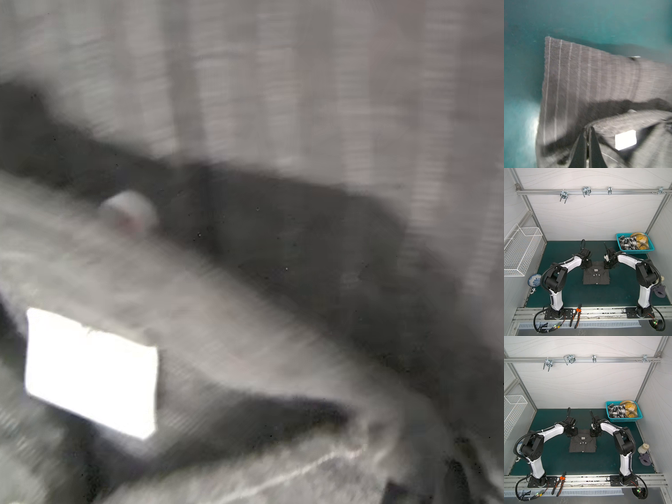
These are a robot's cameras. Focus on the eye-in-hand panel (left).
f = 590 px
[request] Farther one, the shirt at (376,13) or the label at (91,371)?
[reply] label
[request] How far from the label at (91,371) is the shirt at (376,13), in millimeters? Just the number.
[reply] 88
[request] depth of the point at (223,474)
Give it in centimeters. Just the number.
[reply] 11.8
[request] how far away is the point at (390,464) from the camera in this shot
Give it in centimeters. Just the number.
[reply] 9.3
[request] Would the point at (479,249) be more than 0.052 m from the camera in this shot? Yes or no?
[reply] Yes
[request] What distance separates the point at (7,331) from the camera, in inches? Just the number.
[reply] 6.0
